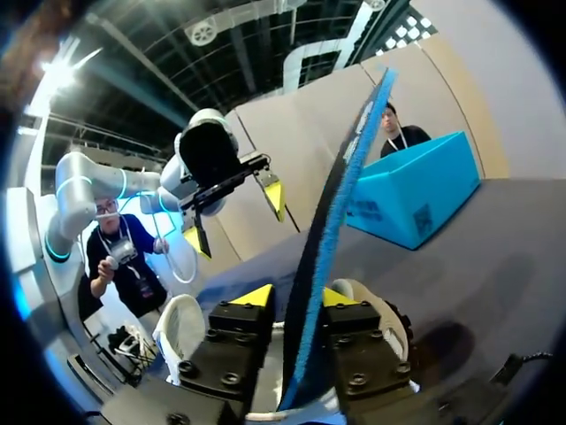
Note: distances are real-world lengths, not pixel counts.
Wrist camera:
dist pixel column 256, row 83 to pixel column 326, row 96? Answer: 4.4 m
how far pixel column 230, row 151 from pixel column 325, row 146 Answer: 1.7 m
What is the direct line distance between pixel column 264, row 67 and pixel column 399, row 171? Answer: 5.7 m
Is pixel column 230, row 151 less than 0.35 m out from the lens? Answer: yes
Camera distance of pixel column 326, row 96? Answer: 1.6 m
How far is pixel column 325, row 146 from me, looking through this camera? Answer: 1.7 m
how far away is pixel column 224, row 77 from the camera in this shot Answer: 3.7 m
